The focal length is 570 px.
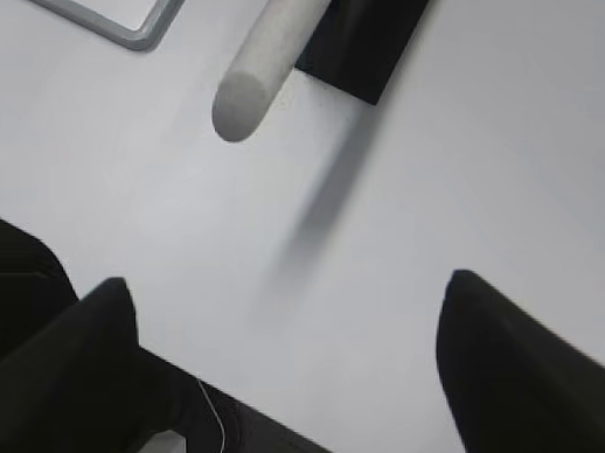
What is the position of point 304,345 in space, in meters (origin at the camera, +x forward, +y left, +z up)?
(0.315, -0.001, -0.064)

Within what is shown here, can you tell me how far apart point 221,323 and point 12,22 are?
217 millimetres

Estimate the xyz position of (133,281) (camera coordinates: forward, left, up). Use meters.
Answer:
(0.316, 0.093, -0.030)

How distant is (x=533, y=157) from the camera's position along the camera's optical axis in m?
0.336

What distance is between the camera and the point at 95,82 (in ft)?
1.091

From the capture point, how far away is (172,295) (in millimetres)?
316

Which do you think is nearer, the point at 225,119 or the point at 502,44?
the point at 225,119

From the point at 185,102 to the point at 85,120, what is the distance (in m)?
0.058

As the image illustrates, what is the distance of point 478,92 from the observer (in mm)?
341

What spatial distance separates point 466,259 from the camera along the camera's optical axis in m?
0.326

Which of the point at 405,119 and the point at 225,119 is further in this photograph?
the point at 405,119

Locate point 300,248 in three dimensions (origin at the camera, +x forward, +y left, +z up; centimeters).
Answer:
(32.3, 0.1, -1.2)

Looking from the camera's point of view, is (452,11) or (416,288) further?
(452,11)

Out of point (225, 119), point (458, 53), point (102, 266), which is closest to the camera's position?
point (225, 119)

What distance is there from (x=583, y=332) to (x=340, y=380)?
13.6 cm

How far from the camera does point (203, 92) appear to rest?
1.098 feet

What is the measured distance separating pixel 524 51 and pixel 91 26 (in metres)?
0.259

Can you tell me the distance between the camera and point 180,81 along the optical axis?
33.5 centimetres

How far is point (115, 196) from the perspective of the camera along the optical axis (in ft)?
1.059

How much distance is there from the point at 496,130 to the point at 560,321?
4.47 inches

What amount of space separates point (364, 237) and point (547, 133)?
125mm

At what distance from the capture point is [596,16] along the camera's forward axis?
35.1cm

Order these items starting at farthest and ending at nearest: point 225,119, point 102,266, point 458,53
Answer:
point 458,53 > point 102,266 > point 225,119
